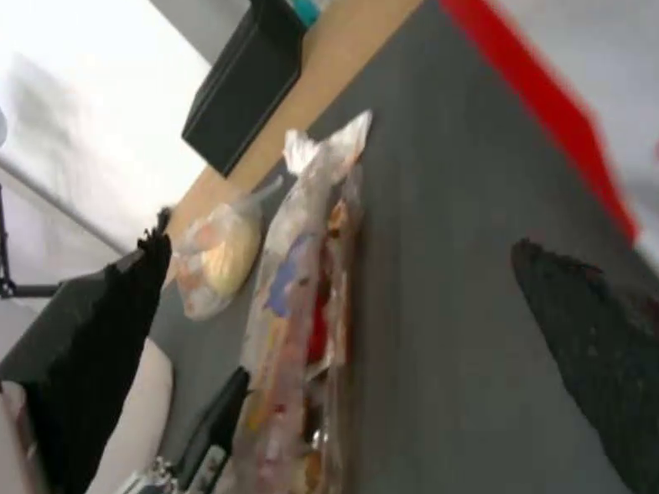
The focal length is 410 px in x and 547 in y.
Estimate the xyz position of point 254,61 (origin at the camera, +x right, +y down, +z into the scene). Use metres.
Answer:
(-0.114, -0.209, 0.611)

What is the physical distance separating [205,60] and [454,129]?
60.4cm

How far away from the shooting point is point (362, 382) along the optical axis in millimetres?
254

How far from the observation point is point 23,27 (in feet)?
2.460

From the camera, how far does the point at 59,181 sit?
0.972m

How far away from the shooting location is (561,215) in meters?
0.207

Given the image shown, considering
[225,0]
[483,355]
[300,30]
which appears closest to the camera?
[483,355]

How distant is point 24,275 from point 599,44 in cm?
134.7

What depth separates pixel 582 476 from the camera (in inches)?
6.22

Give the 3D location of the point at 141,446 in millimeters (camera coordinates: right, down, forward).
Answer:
(-200, 159, 421)

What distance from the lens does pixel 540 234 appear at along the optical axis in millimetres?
211

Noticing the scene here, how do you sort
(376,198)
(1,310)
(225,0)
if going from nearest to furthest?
(376,198)
(225,0)
(1,310)

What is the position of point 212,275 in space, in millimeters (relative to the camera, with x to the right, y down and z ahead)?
(-130, 24, 444)

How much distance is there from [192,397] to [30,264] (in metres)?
0.922

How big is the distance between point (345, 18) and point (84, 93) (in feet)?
1.923

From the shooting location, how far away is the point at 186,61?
76.2 cm

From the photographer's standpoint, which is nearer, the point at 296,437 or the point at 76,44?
the point at 296,437

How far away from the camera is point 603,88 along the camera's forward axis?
4.02 inches

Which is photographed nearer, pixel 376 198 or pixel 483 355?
pixel 483 355

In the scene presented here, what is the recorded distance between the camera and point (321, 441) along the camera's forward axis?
0.801ft

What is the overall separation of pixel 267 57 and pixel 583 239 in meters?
0.510

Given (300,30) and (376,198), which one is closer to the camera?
(376,198)

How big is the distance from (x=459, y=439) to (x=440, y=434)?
0.010 meters
